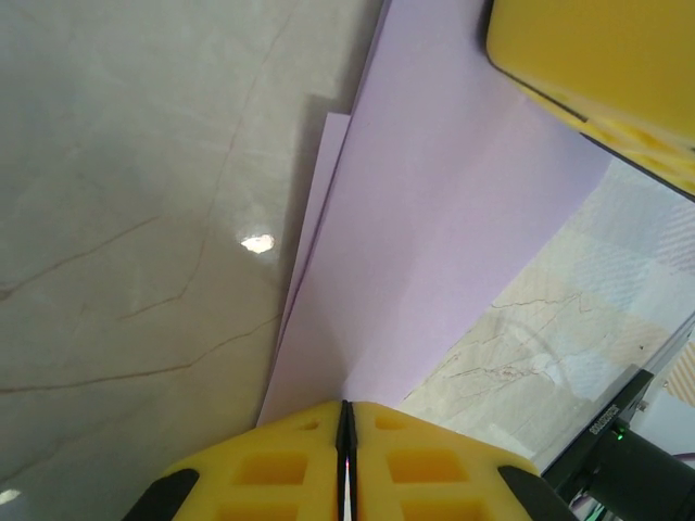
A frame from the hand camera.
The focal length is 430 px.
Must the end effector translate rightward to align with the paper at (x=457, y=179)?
yes
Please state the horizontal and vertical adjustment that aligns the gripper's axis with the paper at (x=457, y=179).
right: 23 mm; up: 49 mm
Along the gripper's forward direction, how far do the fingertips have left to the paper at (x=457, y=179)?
18 mm
